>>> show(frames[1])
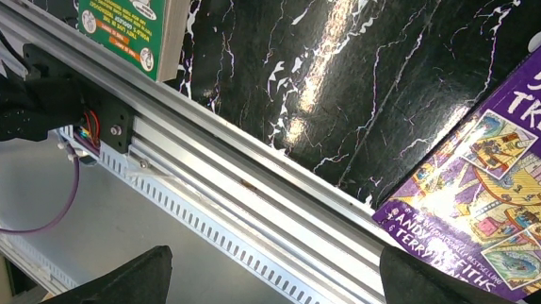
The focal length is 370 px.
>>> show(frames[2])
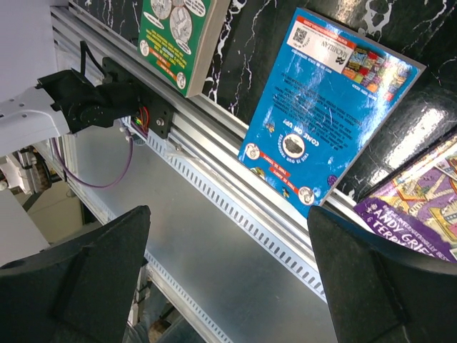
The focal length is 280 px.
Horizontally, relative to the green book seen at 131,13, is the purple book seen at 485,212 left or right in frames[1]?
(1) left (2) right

2

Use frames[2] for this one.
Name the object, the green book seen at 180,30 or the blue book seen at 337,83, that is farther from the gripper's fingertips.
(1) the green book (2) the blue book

1

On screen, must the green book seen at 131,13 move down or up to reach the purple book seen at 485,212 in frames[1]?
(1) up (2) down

2

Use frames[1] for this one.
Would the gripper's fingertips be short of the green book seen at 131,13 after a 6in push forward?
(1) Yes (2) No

1

